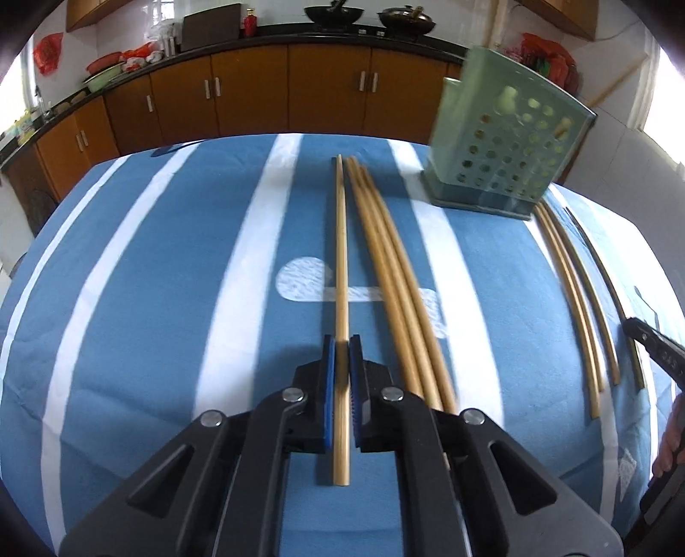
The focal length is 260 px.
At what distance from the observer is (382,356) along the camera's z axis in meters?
0.132

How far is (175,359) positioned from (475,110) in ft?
0.818

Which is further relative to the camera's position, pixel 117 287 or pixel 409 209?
pixel 409 209

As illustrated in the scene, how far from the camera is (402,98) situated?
105.8 cm

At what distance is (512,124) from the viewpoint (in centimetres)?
14.4

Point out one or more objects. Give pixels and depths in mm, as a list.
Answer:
- green perforated utensil holder (505,146): 163 mm
- long bamboo chopstick (341,257): 163 mm

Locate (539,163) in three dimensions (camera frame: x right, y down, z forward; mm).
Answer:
(178, -105, 169)

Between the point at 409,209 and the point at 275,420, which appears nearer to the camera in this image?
the point at 275,420

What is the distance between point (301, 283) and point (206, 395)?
84 millimetres

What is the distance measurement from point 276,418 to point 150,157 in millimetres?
359

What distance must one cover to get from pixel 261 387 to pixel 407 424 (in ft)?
0.263

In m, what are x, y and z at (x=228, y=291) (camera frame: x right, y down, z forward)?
(-0.067, 0.007, 0.147)

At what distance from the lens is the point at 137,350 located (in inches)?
4.56

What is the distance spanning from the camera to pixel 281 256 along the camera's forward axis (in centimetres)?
16.6

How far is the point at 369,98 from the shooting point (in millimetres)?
1066

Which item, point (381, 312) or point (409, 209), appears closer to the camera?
point (381, 312)

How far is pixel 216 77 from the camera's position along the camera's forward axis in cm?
89.2

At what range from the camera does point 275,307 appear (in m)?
0.144
